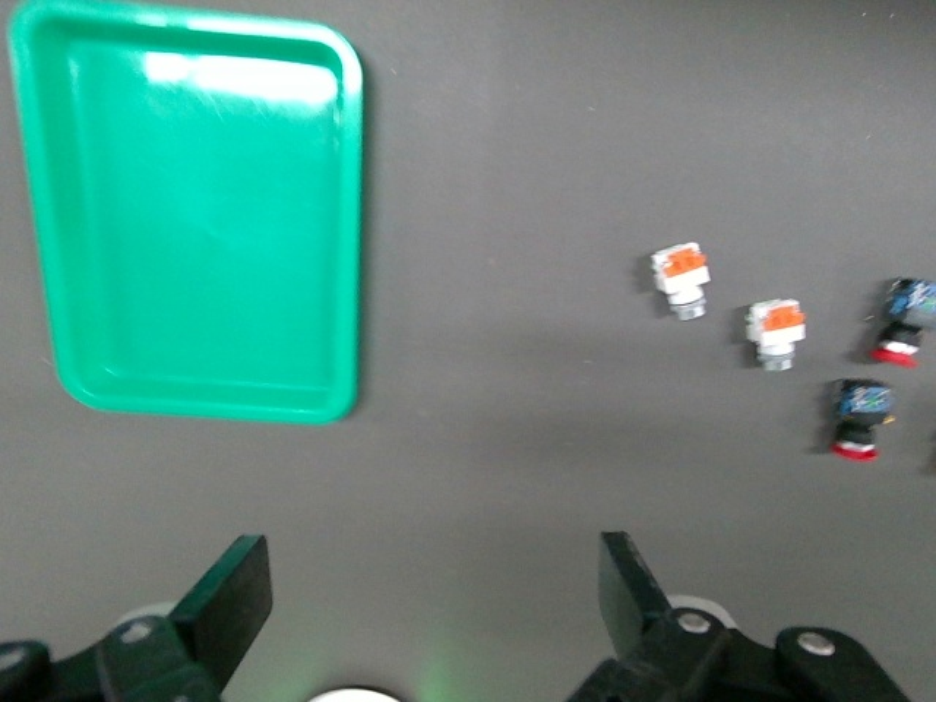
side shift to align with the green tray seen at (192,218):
Left 23.6 cm
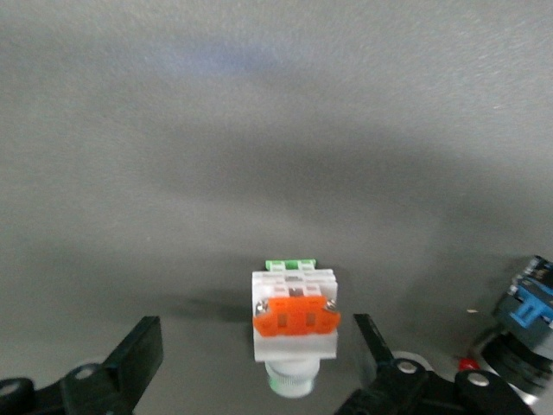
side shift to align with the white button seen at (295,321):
Right 1.7 cm
